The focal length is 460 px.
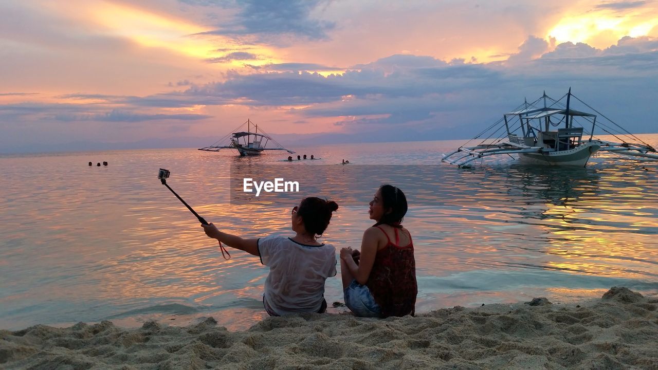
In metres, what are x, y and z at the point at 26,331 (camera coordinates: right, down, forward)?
(-3.13, 1.52, 4.71)

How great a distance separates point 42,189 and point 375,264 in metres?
26.9

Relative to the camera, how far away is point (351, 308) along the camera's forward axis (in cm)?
524

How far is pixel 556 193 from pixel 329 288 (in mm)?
17446

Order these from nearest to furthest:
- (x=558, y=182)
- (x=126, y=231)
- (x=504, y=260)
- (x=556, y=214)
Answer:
(x=504, y=260) → (x=126, y=231) → (x=556, y=214) → (x=558, y=182)

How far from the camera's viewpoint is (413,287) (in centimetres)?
513

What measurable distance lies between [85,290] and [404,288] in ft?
16.7

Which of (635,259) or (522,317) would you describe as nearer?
(522,317)

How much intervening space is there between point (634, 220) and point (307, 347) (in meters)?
12.1

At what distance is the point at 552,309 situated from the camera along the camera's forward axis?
17.0 ft

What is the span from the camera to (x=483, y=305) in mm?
5691

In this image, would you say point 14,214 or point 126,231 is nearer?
point 126,231

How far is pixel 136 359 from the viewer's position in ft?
12.7

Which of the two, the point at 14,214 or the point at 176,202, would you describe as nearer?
the point at 14,214

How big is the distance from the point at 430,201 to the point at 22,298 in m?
14.7

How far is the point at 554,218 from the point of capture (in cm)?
1334

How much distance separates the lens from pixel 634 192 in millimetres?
20250

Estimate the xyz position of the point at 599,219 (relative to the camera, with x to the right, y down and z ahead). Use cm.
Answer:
(762, 98, 1288)

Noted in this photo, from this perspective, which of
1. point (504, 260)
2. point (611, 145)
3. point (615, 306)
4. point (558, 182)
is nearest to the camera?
point (615, 306)

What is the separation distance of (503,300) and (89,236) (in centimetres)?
991

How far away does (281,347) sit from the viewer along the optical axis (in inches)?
160

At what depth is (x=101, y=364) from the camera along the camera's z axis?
3742 mm

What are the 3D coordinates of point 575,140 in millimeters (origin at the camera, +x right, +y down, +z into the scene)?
(23309, -4205, 43156)
